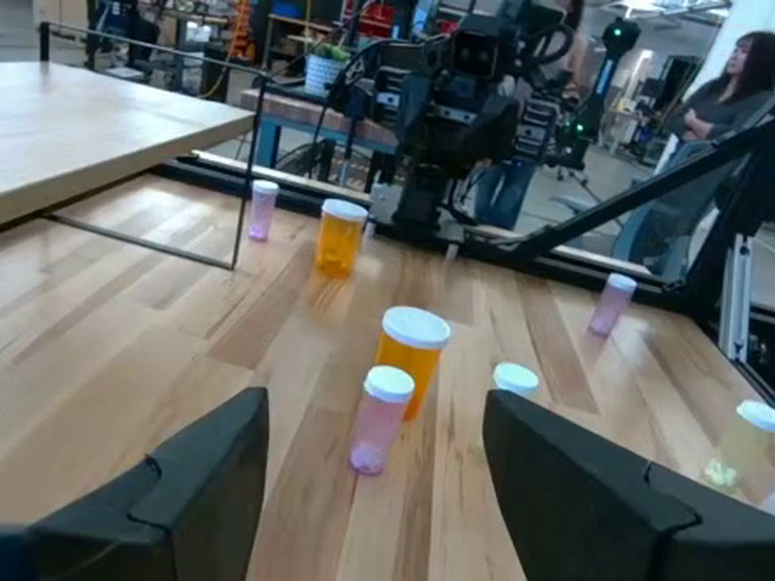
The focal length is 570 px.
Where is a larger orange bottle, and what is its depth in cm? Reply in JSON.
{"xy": [412, 358], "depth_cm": 34.6}
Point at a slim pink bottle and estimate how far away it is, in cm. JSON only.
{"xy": [383, 419], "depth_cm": 31.3}
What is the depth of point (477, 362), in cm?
48.5
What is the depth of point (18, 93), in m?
0.36
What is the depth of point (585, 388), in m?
0.48
